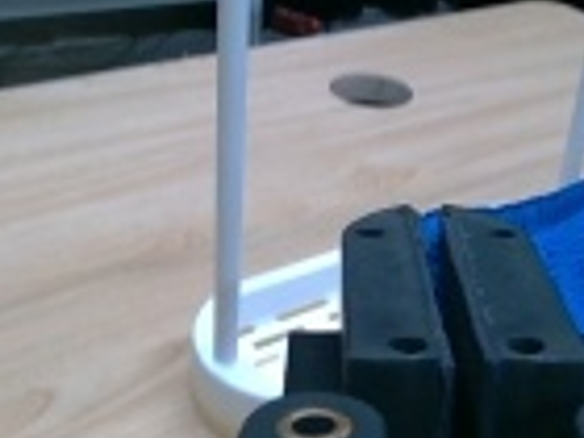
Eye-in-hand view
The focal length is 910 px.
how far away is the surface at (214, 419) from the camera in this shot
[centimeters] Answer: 29.0 centimetres.
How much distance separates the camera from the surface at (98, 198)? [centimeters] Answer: 41.2 centimetres.
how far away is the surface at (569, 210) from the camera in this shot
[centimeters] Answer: 16.9 centimetres.
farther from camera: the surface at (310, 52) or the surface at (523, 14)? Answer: The surface at (523, 14).
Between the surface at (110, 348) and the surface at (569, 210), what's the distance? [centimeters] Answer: 20.1 centimetres.
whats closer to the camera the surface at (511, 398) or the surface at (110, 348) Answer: The surface at (511, 398).
